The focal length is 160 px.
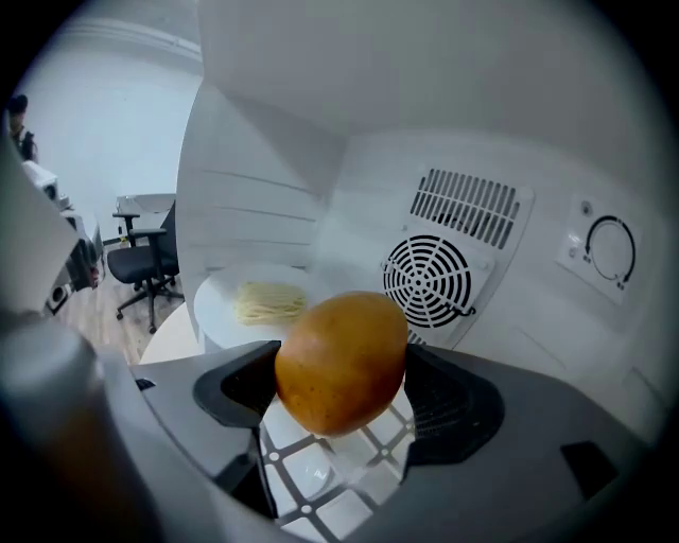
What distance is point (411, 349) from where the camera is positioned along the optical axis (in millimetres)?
75

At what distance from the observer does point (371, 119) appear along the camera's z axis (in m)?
0.125

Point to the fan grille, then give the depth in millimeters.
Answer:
[429,278], 120 millimeters

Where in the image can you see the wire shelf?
(317, 467)

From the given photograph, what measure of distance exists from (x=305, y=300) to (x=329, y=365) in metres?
0.115

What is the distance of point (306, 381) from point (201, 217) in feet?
0.659

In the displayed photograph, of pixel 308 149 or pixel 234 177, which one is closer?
pixel 234 177

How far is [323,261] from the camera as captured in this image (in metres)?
0.254

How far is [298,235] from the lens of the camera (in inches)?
9.21

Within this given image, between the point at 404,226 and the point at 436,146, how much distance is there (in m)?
0.080

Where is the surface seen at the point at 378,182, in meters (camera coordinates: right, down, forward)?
(0.042, -0.095, 0.166)

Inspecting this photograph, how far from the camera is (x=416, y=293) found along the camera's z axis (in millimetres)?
128

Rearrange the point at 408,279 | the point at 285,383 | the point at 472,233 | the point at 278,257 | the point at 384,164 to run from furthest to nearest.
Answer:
the point at 278,257 > the point at 384,164 > the point at 408,279 > the point at 472,233 > the point at 285,383

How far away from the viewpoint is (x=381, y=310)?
83 mm

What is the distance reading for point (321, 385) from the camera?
0.199 feet

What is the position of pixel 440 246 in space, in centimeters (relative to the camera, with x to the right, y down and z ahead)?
(7.9, -1.7, 11.4)

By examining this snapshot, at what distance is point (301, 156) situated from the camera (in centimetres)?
17.8

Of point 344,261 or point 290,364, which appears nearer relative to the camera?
point 290,364

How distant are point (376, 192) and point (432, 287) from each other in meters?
0.119
